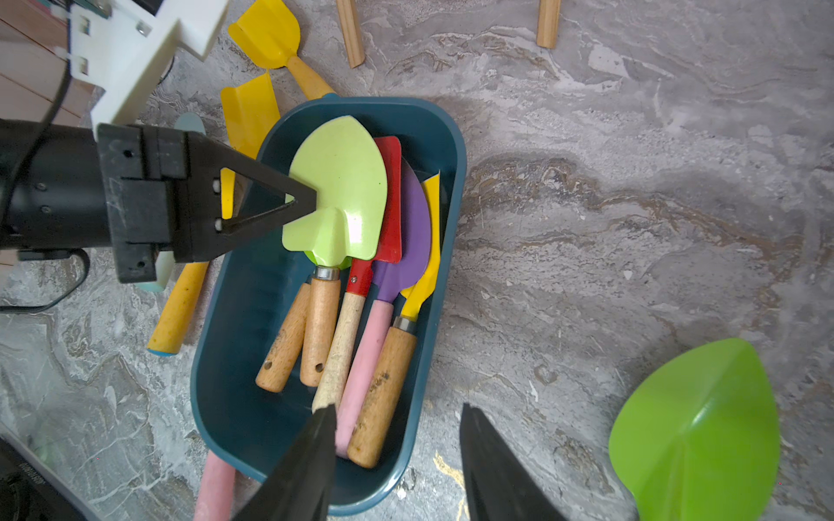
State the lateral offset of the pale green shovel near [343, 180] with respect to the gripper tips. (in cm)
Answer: Left by 4.3 centimetres.
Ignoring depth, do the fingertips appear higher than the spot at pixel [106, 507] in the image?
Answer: Yes.
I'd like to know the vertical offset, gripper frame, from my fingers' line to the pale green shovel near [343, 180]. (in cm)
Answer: Up by 3.8 centimetres.
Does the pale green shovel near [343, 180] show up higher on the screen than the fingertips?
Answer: Yes.
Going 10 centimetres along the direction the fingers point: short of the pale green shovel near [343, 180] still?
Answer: Yes.
